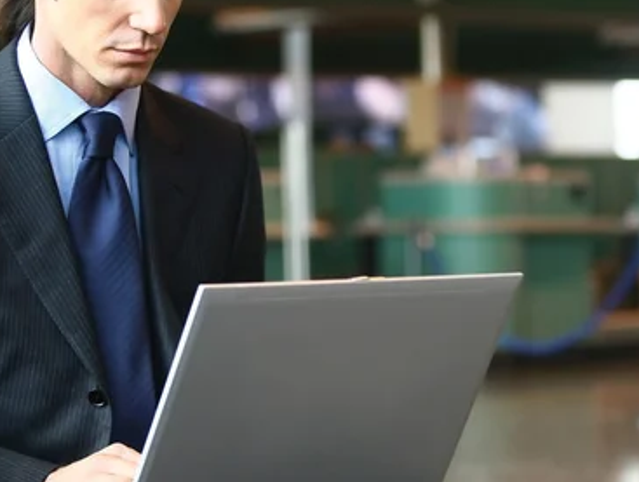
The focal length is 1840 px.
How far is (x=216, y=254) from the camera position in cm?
230

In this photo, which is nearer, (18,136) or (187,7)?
(18,136)

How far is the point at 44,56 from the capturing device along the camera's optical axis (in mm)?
2201

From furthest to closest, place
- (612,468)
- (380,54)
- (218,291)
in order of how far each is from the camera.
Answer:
(380,54) → (612,468) → (218,291)

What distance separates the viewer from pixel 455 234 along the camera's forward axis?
10.8m

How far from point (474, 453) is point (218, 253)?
4.83m

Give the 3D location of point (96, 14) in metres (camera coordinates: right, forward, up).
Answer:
(-0.25, 2.07, 0.26)

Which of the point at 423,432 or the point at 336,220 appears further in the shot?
the point at 336,220

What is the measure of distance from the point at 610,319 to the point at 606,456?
490 centimetres

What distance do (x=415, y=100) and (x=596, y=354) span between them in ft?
8.17

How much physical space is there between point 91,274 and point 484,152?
9.60 m

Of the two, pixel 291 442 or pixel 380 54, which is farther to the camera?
pixel 380 54

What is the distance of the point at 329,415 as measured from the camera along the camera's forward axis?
190cm

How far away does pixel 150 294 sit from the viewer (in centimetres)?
217

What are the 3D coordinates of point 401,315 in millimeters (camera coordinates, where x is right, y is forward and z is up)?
(84, 1881, -76)

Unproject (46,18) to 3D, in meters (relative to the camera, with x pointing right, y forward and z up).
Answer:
(-0.32, 2.17, 0.26)

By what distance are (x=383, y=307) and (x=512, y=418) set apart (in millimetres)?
6431

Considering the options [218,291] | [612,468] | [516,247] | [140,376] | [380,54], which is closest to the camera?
[218,291]

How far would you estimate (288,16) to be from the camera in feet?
38.1

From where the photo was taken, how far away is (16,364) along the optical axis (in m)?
2.07

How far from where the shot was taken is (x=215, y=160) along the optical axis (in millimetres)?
2363

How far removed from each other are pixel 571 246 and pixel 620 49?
5.76 metres

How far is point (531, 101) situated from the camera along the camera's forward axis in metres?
17.2
